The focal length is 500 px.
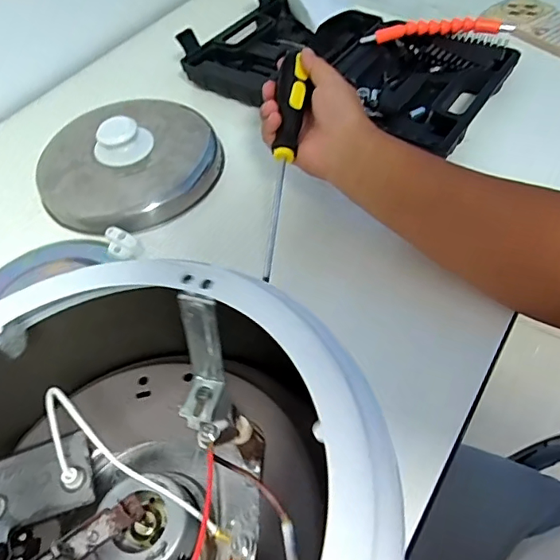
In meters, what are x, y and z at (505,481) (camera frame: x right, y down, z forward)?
(0.228, 0.204, 0.499)

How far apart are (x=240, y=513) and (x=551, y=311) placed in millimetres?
267

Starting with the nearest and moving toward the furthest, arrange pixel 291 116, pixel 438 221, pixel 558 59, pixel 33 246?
pixel 438 221
pixel 291 116
pixel 33 246
pixel 558 59

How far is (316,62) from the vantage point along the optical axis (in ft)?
1.390

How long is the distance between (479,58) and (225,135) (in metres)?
0.305

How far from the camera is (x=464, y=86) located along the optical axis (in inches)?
21.24

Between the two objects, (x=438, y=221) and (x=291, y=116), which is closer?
(x=438, y=221)

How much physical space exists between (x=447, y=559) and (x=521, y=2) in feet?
2.289

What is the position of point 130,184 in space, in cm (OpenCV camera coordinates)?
(-14.1, -8.9, 47.3)

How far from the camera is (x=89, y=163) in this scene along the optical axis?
0.499 metres

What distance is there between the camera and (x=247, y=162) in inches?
20.79

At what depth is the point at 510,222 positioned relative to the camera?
13.75 inches

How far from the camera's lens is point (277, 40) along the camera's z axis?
659 millimetres

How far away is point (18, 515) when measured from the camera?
217 mm

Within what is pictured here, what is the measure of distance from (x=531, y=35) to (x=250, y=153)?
1.341 feet

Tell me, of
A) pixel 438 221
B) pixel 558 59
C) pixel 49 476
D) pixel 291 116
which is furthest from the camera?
pixel 558 59

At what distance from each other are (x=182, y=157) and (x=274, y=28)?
0.288m

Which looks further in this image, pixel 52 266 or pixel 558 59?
pixel 558 59

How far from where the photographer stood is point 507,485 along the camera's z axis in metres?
0.493

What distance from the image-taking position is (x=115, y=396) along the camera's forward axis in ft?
0.822

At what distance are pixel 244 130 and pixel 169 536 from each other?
1.474 ft

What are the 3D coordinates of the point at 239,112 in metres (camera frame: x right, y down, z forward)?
(-0.047, -0.197, 0.588)

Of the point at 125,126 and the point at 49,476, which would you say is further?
the point at 125,126
